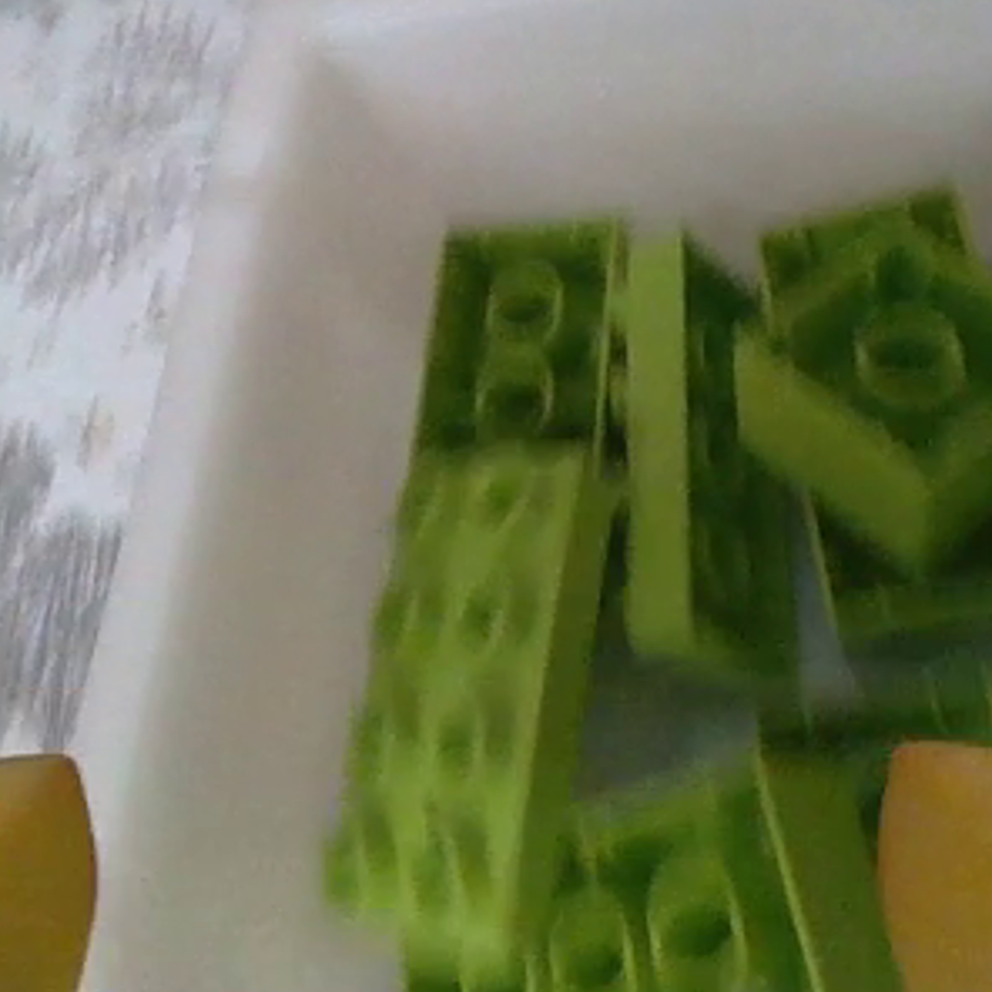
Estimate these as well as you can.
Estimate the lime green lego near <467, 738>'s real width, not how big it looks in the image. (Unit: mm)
29 mm
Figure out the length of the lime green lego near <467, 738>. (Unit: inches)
2.7 in
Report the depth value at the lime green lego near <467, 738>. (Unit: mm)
169 mm
